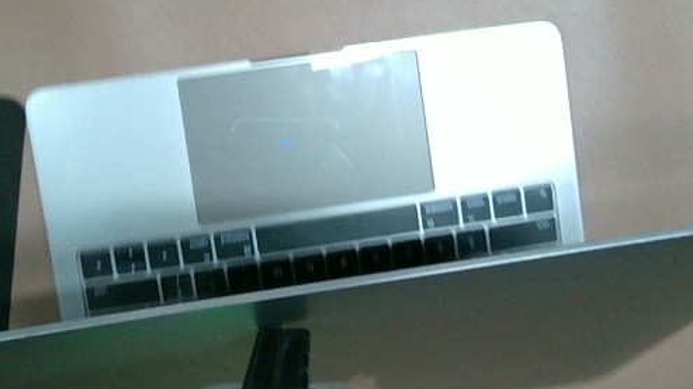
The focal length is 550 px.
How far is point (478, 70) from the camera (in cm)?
31.5
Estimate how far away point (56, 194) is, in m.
0.304
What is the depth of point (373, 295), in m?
0.166
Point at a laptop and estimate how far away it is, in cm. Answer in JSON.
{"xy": [374, 157], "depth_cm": 31.2}
